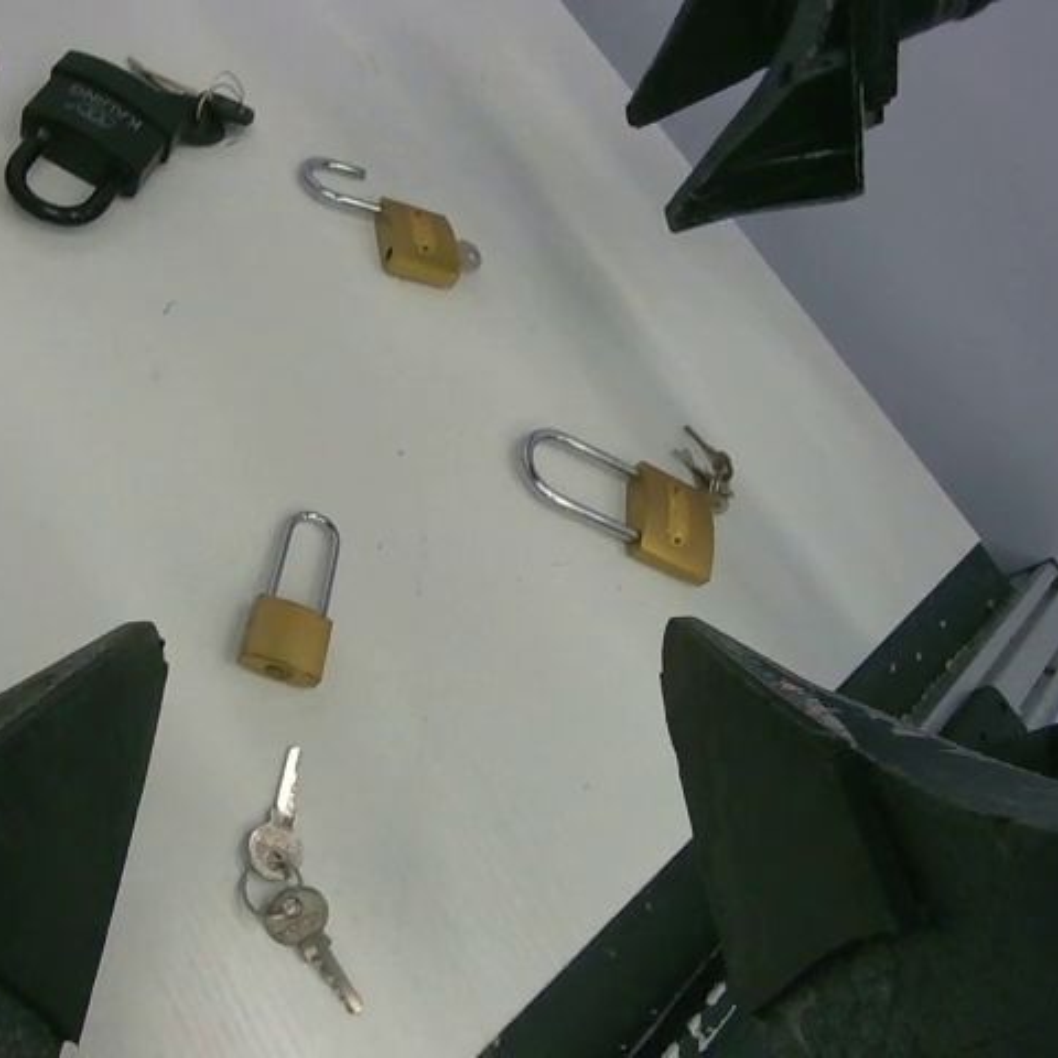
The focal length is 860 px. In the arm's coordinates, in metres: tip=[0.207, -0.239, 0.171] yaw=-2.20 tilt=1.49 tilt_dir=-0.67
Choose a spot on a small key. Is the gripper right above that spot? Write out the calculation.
Small key: at (294, 920)
Going straight down, the gripper lands at: (174, 850)
Offset right in the image: about 0.039 m
Offset up in the image: about -0.018 m
Image right, in the arm's axes = (cos(yaw), sin(yaw)) = (cos(-2.20), sin(-2.20)) = (-0.589, -0.808)
Image up, in the arm's axes = (-sin(yaw), cos(yaw)) = (0.808, -0.589)
Move = offset right * image right + offset up * image up = 0.039 * (-0.589, -0.808) + (-0.018) * (0.808, -0.589) = (-0.038, -0.021) m
New position = tip + move = (0.207, -0.239) + (-0.038, -0.021) = (0.169, -0.260) m
Distance to move = sqrt((-0.038)^2 + (-0.021)^2) = 0.043 m
Lined up (within 0.02 m)? 0.043 >= 0.02, so no
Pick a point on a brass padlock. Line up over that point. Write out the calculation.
Brass padlock: at (289, 633)
Going straight down, the gripper lands at: (174, 850)
Offset right in the image: about 0.026 m
Offset up in the image: about 0.073 m
Image right, in the arm's axes = (cos(yaw), sin(yaw)) = (cos(-2.20), sin(-2.20)) = (-0.589, -0.808)
Image up, in the arm's axes = (-sin(yaw), cos(yaw)) = (0.808, -0.589)
Move = offset right * image right + offset up * image up = 0.026 * (-0.589, -0.808) + 0.073 * (0.808, -0.589) = (0.044, -0.064) m
New position = tip + move = (0.207, -0.239) + (0.044, -0.064) = (0.251, -0.303) m
Distance to move = sqrt(0.044^2 + (-0.064)^2) = 0.078 m
Lined up before moving (within 0.02 m)? 0.078 >= 0.02, so no
